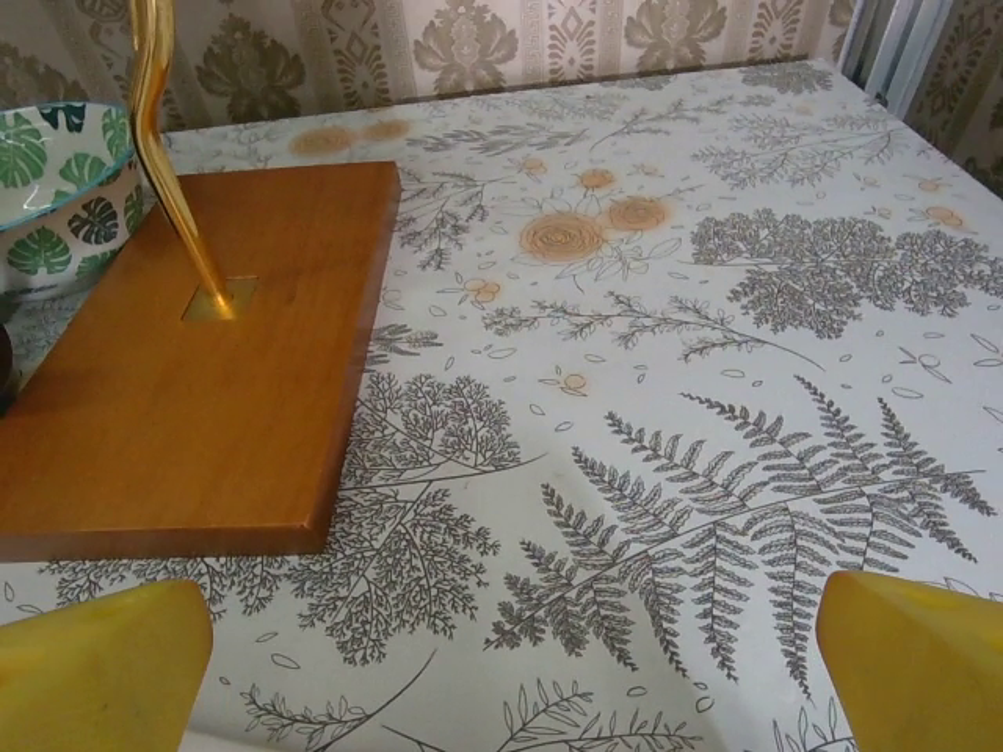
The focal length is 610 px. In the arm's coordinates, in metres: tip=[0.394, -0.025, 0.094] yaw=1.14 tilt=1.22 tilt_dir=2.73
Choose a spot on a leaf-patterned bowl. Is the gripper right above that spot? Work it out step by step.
Leaf-patterned bowl: pixel (55, 173)
Spot straight below the gripper: (534, 748)
Error right in the picture ~ -0.230 m
Error up in the picture ~ 0.254 m
Picture right, in the arm's axes = (cos(yaw), sin(yaw)) = (cos(1.14), sin(1.14)) = (0.418, 0.909)
Picture up, in the arm's axes = (-sin(yaw), cos(yaw)) = (-0.909, 0.418)
Move = error right * picture right + error up * picture up = -0.230 * (0.418, 0.909) + 0.254 * (-0.909, 0.418) = (-0.327, -0.103) m
New position = tip + move = (0.394, -0.025) + (-0.327, -0.103) = (0.067, -0.128) m
Distance to move = sqrt((-0.327)**2 + (-0.103)**2) = 0.343 m
Lined up (within 0.02 m)? 0.343 >= 0.02, so no
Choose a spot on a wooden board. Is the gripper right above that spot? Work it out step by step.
Wooden board: pixel (188, 376)
Spot straight below the gripper: (534, 748)
Error right in the picture ~ -0.118 m
Error up in the picture ~ 0.116 m
Picture right, in the arm's axes = (cos(yaw), sin(yaw)) = (cos(1.14), sin(1.14)) = (0.418, 0.909)
Picture up, in the arm's axes = (-sin(yaw), cos(yaw)) = (-0.909, 0.418)
Move = error right * picture right + error up * picture up = -0.118 * (0.418, 0.909) + 0.116 * (-0.909, 0.418) = (-0.155, -0.059) m
New position = tip + move = (0.394, -0.025) + (-0.155, -0.059) = (0.239, -0.084) m
Distance to move = sqrt((-0.155)**2 + (-0.059)**2) = 0.166 m
Lined up (within 0.02 m)? 0.166 >= 0.02, so no
